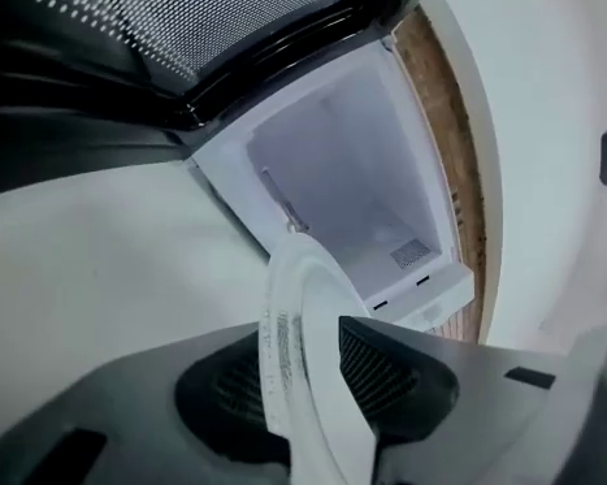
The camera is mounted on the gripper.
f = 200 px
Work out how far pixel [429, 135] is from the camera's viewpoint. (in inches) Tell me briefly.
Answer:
Maybe 7.0 in.
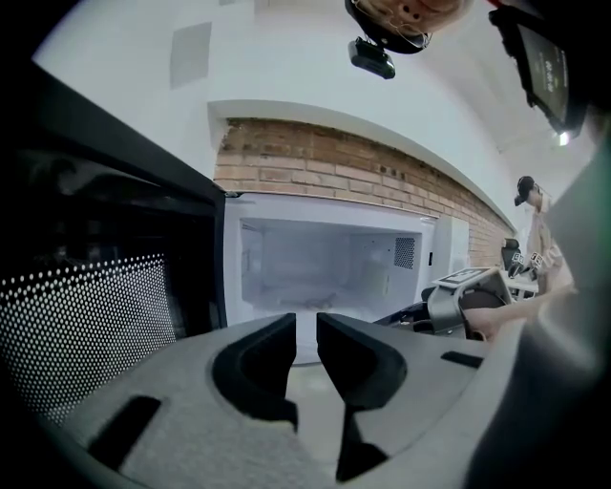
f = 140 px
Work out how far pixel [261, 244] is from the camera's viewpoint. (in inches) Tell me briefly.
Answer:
Maybe 15.6 in.
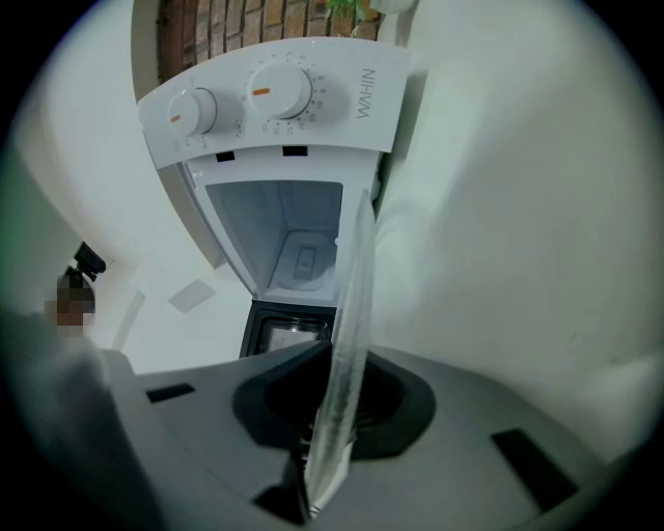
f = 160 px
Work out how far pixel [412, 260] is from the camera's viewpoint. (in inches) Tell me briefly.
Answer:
Maybe 4.4 in.
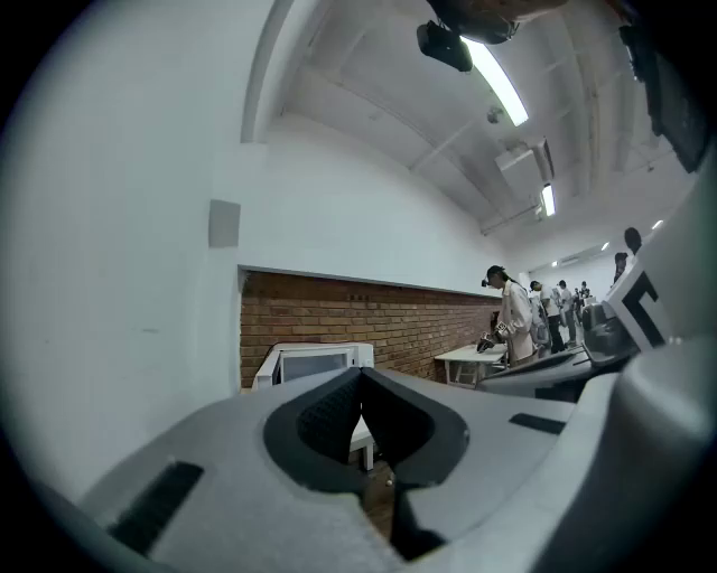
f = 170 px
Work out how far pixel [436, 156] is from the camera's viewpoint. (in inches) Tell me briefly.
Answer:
Maybe 73.9 in.
